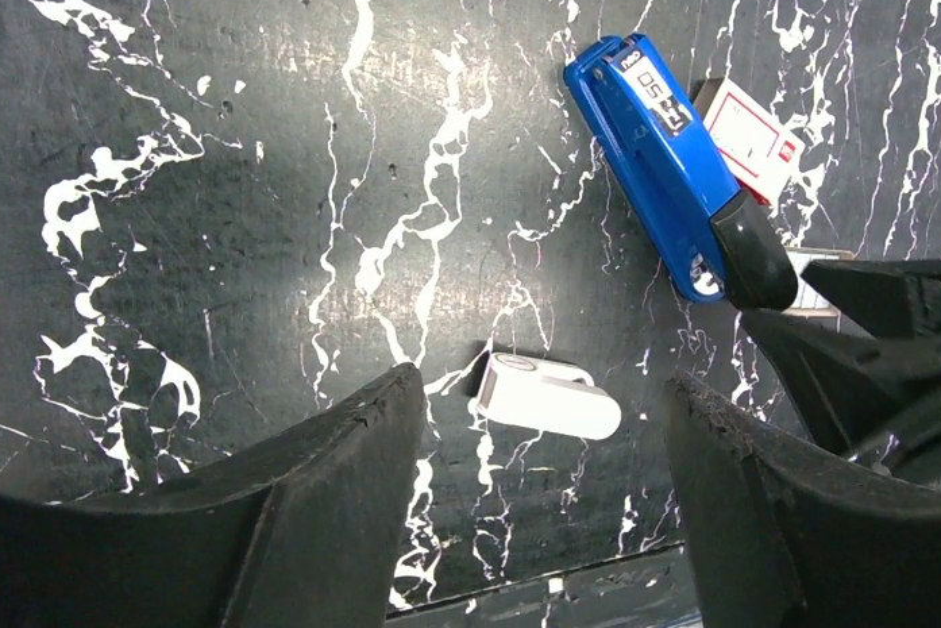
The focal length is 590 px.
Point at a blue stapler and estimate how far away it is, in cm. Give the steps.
Position in the image: (705, 222)
Edge pixels: (604, 38), (752, 307)
Size in pixels = √((752 − 604)² + (307 − 38)²) = 307 px
Actual size ≈ 14.0 cm
Depth = focal length × actual size / size in pixels = 590 × 14.0 / 307 = 26.9 cm
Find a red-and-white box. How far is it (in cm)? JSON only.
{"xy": [760, 147], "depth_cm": 30.6}
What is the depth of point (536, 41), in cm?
25.7
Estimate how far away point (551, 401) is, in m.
0.270
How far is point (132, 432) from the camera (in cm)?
23.1
